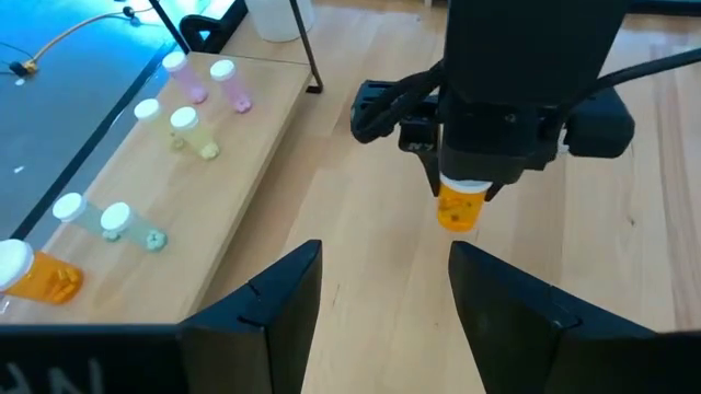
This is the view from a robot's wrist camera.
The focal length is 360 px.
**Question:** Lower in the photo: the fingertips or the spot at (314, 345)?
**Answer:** the spot at (314, 345)

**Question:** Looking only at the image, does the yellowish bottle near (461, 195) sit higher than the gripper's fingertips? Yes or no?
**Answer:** yes

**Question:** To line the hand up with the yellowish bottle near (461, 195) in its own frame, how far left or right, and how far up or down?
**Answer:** right 7.6 cm; down 3.8 cm

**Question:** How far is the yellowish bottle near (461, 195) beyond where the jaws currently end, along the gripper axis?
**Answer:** 17.4 cm

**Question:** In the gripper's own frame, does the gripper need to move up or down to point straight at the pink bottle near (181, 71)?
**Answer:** up

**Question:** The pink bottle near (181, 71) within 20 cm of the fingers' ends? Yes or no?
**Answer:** no

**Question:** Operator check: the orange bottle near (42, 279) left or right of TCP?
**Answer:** left

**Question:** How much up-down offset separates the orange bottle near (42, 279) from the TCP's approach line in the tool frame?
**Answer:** down 11.9 cm

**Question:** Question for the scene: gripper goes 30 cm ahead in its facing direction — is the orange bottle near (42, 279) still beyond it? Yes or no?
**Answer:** no

